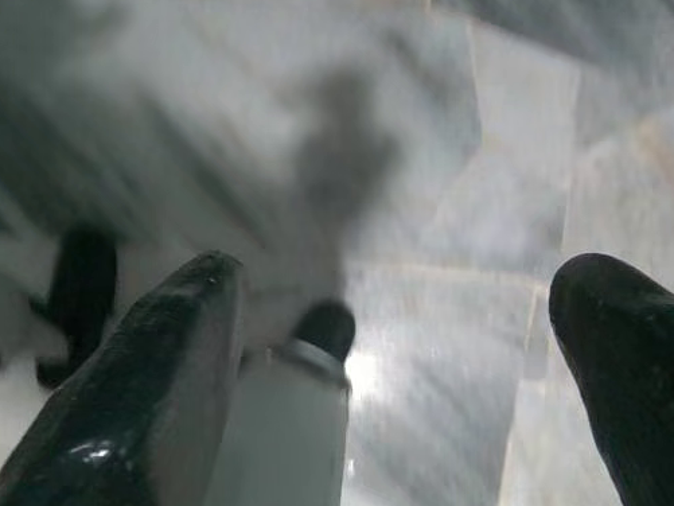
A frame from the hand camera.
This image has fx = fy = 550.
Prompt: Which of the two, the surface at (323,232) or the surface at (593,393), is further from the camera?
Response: the surface at (323,232)

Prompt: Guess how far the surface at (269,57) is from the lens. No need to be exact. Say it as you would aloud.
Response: sixty-five centimetres

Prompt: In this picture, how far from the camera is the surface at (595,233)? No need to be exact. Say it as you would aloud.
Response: sixty-five centimetres

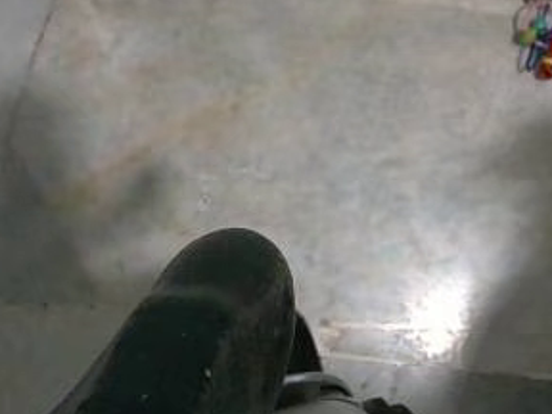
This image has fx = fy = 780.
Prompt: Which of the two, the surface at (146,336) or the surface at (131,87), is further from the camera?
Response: the surface at (131,87)

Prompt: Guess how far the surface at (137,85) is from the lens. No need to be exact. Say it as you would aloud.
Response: sixty-five centimetres

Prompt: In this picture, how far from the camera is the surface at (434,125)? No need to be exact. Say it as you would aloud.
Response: sixty-four centimetres

